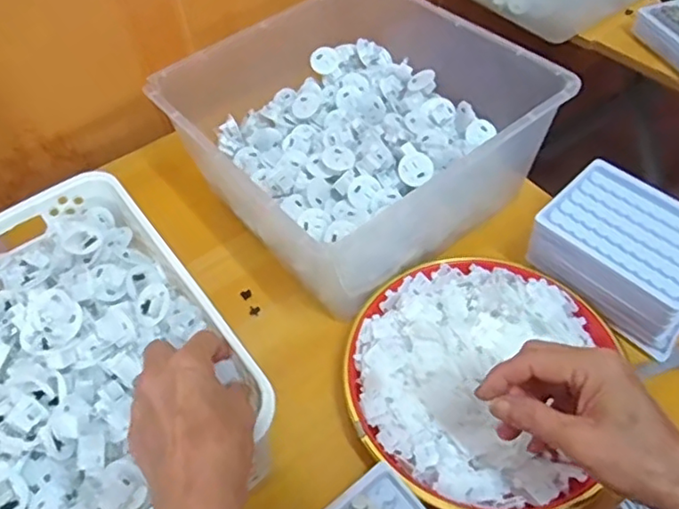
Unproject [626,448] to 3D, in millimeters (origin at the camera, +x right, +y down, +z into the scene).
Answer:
(150, 100, 332)

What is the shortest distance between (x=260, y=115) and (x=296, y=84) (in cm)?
6.4

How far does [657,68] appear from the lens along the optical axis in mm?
747

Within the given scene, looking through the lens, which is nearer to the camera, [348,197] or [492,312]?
[492,312]

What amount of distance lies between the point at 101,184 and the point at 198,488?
12.47 inches

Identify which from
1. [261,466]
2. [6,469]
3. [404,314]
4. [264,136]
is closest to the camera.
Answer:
[6,469]

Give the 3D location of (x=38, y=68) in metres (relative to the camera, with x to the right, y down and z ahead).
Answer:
(-0.332, -0.206, 0.652)

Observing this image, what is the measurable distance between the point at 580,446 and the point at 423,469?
0.459ft

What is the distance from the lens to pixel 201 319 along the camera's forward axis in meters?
0.454

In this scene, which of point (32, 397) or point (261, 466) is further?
point (261, 466)

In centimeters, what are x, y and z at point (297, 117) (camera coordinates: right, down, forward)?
(-4.6, -15.2, 66.2)

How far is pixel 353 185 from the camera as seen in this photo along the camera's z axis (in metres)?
0.582

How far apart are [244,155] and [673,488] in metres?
0.465

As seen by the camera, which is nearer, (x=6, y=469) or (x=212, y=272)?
(x=6, y=469)

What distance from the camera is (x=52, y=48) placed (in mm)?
647

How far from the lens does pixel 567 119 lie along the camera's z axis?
124.0cm

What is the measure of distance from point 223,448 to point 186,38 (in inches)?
22.29

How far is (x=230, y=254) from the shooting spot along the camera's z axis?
24.72 inches

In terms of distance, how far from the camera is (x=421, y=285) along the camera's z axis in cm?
55.4

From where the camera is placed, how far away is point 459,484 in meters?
0.447

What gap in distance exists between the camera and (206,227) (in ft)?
2.147

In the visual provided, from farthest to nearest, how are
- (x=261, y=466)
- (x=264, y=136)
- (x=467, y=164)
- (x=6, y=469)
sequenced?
(x=264, y=136) > (x=467, y=164) > (x=261, y=466) > (x=6, y=469)

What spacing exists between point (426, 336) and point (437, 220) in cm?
12.6
